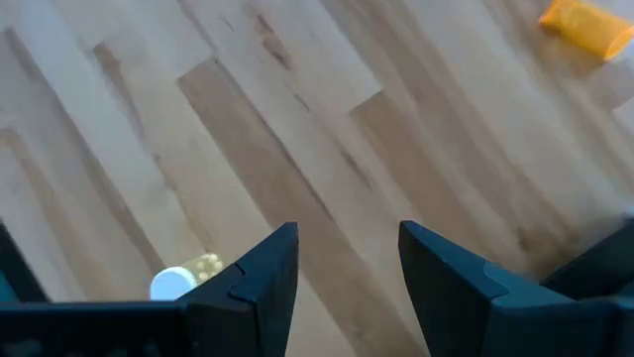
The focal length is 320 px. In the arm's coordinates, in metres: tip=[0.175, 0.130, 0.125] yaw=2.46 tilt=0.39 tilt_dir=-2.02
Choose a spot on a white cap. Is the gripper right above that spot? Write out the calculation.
White cap: pixel (172, 283)
Spot straight below the gripper: (354, 206)
Offset right in the picture ≈ -0.110 m
Offset up in the picture ≈ -0.043 m
Picture right, in the arm's axes = (cos(yaw), sin(yaw)) = (cos(2.46), sin(2.46)) = (-0.777, 0.630)
Picture up, in the arm's axes = (-sin(yaw), cos(yaw)) = (-0.630, -0.777)
Move = offset right × picture right + offset up × picture up = -0.110 × (-0.777, 0.630) + (-0.043) × (-0.630, -0.777) = (0.113, -0.036) m
Target = tip + move = (0.175, 0.130) + (0.113, -0.036) = (0.288, 0.094) m
Distance to move = √(0.113² + (-0.036)²) = 0.119 m
Lined up (within 0.02 m)? 0.119 ≥ 0.02, so no
